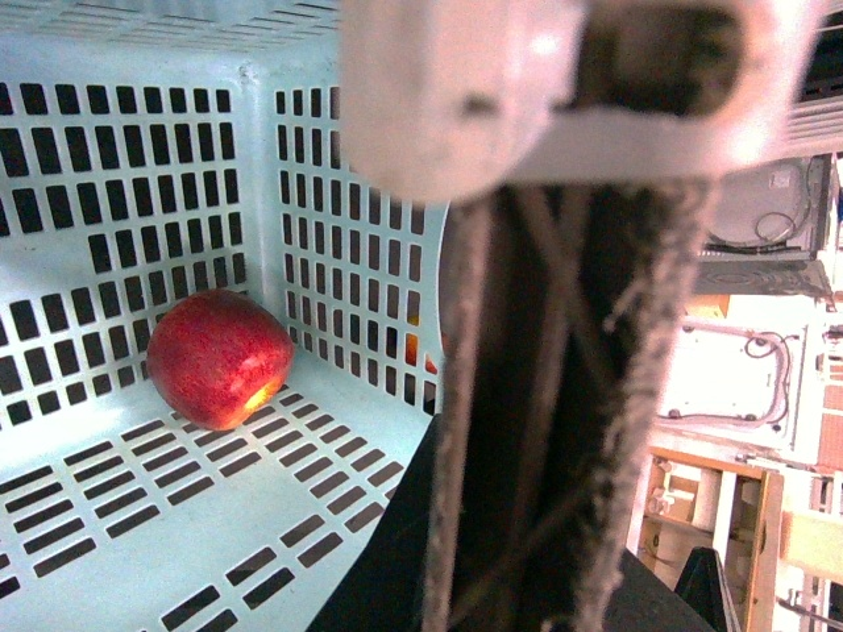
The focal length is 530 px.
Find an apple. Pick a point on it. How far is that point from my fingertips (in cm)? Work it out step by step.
Where the fingertips would meet: pixel (466, 432), depth ≈ 10.2 cm
Apple: pixel (217, 360), depth ≈ 27.3 cm
Ahead = object depth - fingertip depth = 27.3 - 10.2 = 17.1 cm
Right of the fingertips ≈ -11.4 cm
Down from the fingertips ≈ -0.2 cm
Total distance = √(ahead² + right² + down²) = √(17.1² + (-11.4)² + (-0.2)²) = 20.6 cm
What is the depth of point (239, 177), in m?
0.318
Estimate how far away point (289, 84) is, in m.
0.285
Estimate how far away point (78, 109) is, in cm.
24.3
